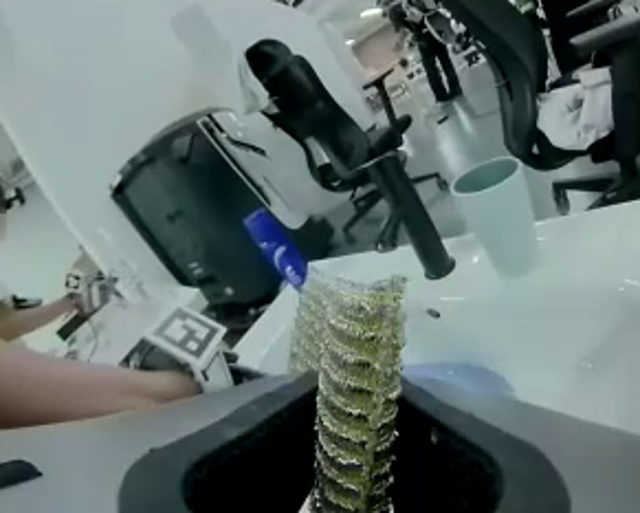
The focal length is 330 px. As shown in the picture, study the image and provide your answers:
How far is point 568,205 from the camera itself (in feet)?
3.305

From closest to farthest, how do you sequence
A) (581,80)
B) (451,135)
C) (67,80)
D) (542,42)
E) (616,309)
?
1. (616,309)
2. (581,80)
3. (542,42)
4. (67,80)
5. (451,135)

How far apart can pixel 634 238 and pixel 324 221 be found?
5.774 feet

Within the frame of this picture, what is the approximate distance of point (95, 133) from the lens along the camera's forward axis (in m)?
1.641

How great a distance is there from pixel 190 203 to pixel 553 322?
146.0 cm

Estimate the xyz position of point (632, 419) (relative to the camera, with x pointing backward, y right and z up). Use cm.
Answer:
(-17.3, 22.1, -12.8)

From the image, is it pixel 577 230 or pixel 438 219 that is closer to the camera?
pixel 577 230

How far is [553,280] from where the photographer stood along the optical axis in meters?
0.313

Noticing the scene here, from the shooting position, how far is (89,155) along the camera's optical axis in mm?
1596

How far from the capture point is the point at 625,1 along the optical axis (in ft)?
1.851

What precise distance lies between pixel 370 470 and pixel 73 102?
2.267m

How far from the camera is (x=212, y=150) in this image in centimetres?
151.6

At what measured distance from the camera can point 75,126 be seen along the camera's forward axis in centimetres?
156.1

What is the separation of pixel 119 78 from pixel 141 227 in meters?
1.057

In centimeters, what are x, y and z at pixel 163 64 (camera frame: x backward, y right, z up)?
(-208.5, -117.2, 136.0)

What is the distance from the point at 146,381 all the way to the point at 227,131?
154.7cm

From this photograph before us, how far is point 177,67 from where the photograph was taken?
7.077ft

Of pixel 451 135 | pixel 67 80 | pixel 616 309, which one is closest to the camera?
pixel 616 309

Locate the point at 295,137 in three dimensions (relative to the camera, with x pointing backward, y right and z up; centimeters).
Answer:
(-165.4, -13.2, 61.4)

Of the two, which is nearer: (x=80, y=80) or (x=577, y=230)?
(x=577, y=230)

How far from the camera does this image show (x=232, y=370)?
1.093ft

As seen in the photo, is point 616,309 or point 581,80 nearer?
point 616,309

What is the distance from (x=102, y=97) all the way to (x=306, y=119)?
1316 mm
